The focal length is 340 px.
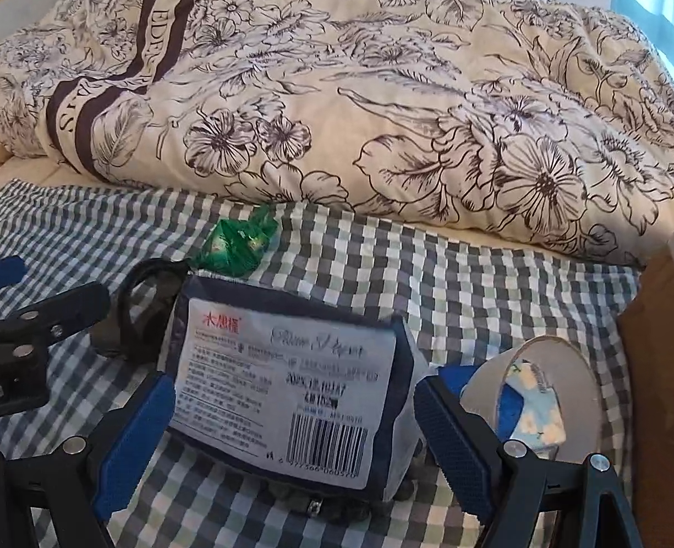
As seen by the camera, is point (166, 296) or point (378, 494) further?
point (166, 296)

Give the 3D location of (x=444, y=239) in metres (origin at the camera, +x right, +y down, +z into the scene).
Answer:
(0.085, -0.027, 0.256)

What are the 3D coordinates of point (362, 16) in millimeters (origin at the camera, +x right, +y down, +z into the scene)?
(50, -376, 392)

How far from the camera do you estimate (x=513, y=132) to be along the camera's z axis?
0.760ft

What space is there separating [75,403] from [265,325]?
5.75 inches

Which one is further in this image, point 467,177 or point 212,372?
point 467,177

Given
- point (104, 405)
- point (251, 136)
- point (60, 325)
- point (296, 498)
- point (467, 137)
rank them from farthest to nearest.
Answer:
point (251, 136)
point (467, 137)
point (104, 405)
point (296, 498)
point (60, 325)

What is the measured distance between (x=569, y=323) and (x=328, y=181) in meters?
0.211

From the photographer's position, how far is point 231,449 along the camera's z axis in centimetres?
13.0

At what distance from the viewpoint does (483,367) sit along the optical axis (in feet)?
0.494

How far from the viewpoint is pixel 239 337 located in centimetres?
14.1

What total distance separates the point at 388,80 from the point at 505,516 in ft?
1.033

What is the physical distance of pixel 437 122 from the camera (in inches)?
9.47

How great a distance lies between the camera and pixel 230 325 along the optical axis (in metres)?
0.144

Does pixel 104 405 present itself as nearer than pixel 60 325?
No

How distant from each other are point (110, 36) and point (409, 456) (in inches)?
31.13

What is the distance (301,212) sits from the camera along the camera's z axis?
0.847ft

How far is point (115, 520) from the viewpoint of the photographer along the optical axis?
0.110 metres

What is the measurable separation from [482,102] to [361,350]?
9.95 inches

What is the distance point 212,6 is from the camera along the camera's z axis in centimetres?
41.0

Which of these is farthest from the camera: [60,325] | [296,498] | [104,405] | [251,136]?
[251,136]

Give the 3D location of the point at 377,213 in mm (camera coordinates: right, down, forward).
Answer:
(32, -47, 263)

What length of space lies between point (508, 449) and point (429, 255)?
0.183m
